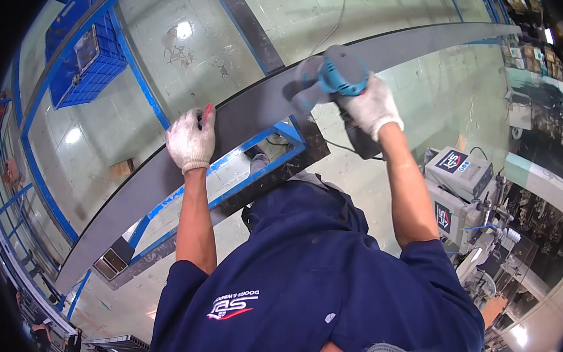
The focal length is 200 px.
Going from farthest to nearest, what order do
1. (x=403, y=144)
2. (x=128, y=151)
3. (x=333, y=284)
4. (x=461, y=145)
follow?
(x=461, y=145)
(x=128, y=151)
(x=403, y=144)
(x=333, y=284)

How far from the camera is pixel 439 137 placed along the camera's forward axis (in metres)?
1.668

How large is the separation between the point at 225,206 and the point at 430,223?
0.503 meters

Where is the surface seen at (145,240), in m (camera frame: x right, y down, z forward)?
(-1.124, 0.506, 1.300)

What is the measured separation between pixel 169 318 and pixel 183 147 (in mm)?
320

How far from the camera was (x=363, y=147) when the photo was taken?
436mm

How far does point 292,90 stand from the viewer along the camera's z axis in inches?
16.91

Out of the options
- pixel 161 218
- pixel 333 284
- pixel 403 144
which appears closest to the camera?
pixel 333 284

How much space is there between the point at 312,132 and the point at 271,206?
0.225m

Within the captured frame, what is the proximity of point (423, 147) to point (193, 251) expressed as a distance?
2.118 meters

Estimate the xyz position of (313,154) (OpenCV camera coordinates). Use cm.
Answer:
(9.0, -6.0, 55.6)

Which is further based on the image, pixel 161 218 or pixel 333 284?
pixel 161 218

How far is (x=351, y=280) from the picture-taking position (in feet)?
0.633

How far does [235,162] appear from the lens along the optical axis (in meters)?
1.334

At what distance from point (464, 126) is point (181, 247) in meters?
3.003

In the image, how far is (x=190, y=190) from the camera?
15.04 inches

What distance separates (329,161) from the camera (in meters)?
1.475

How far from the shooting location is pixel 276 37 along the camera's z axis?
1092 mm

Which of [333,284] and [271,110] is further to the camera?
[271,110]

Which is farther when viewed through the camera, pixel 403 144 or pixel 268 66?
pixel 268 66

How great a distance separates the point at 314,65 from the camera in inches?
15.64

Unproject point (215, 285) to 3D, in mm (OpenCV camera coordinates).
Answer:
(-86, 138, 218)

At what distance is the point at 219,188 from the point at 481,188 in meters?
1.877
